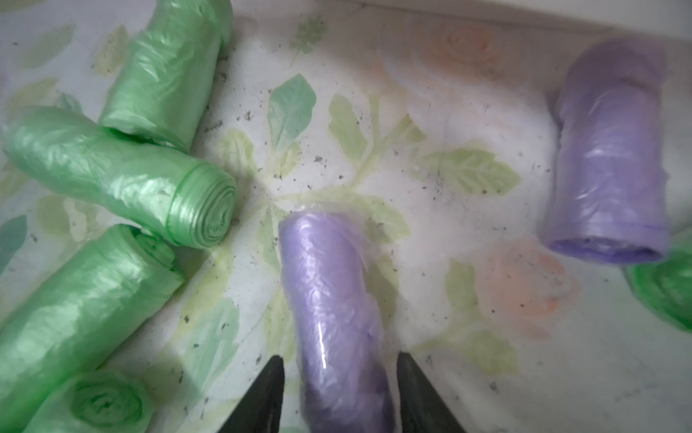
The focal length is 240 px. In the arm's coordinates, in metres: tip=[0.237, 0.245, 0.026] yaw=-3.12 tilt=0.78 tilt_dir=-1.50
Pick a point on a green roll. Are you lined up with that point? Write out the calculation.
Green roll: pixel (159, 92)
Spot straight below the gripper: (341, 364)
Offset right in the picture ≈ -0.092 m
Offset up in the picture ≈ 0.115 m
Picture right, in the arm's axes = (cos(yaw), sin(yaw)) = (cos(-3.12), sin(-3.12)) = (-1.000, -0.022)
Picture up, in the arm's axes = (-sin(yaw), cos(yaw)) = (0.022, -1.000)
Move = offset right × picture right + offset up × picture up = -0.092 × (-1.000, -0.022) + 0.115 × (0.022, -1.000) = (0.095, -0.113) m
Goal = tip + move = (0.237, 0.245) + (0.095, -0.113) = (0.332, 0.132) m
Length of the move = √(0.095² + (-0.113)²) = 0.148 m
Lined up (within 0.02 m)? 0.148 ≥ 0.02, so no
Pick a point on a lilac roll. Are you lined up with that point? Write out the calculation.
Lilac roll: pixel (606, 220)
Spot straight below the gripper: (341, 364)
Offset right in the picture ≈ 0.108 m
Offset up in the picture ≈ 0.053 m
Picture right, in the arm's axes = (cos(yaw), sin(yaw)) = (cos(-3.12), sin(-3.12)) = (-1.000, -0.022)
Picture up, in the arm's axes = (-sin(yaw), cos(yaw)) = (0.022, -1.000)
Move = offset right × picture right + offset up × picture up = 0.108 × (-1.000, -0.022) + 0.053 × (0.022, -1.000) = (-0.107, -0.055) m
Goal = tip + move = (0.237, 0.245) + (-0.107, -0.055) = (0.130, 0.190) m
Length of the move = √((-0.107)² + (-0.055)²) = 0.120 m
Lined up (within 0.02 m)? 0.120 ≥ 0.02, so no
